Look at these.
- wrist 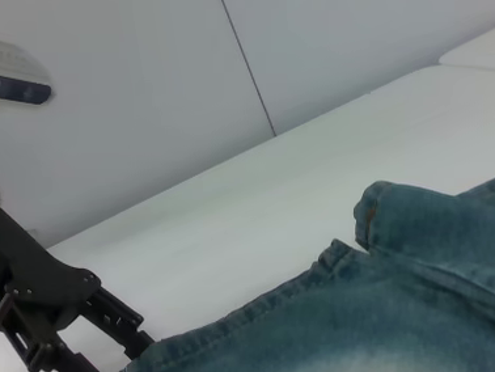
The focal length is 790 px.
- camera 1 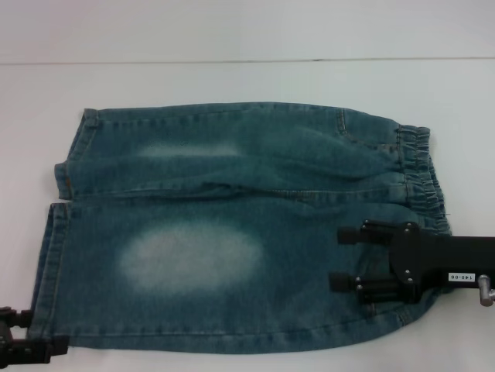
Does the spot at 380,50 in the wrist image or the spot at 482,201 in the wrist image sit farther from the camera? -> spot at 380,50 in the wrist image
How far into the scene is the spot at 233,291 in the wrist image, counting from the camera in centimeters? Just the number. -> 57.5
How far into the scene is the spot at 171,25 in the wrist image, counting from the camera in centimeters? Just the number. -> 84.0
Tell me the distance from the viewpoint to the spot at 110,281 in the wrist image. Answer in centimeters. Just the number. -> 68.2
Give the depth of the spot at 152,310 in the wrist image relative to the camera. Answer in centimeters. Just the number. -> 59.8
